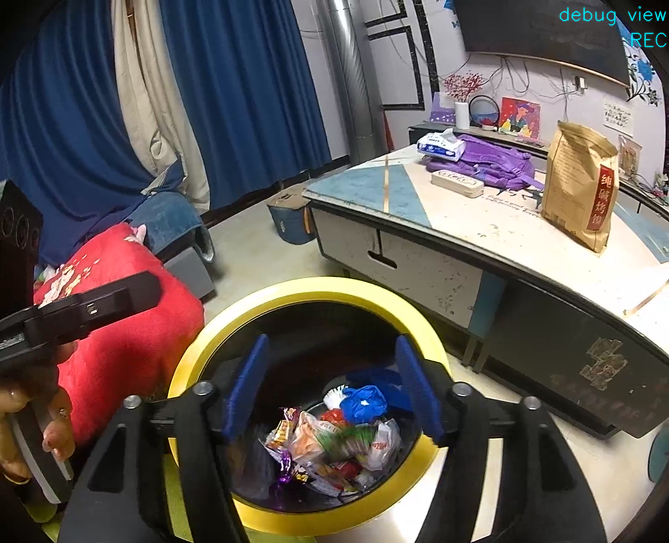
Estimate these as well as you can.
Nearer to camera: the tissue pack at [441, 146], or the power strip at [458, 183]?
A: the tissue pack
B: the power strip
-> B
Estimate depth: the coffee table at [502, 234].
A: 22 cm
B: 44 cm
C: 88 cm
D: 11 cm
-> B
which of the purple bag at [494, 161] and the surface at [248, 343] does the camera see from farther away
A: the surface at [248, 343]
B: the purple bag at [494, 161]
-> B
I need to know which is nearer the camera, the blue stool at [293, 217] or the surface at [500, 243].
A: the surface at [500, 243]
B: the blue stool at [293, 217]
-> A
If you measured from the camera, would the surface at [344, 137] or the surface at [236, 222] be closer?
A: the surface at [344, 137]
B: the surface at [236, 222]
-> B
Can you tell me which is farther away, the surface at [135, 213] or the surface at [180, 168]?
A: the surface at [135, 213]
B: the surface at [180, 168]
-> B
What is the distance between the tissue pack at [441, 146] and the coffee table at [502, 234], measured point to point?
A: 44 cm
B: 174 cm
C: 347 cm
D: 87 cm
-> A
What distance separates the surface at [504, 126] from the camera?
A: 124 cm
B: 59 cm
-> A
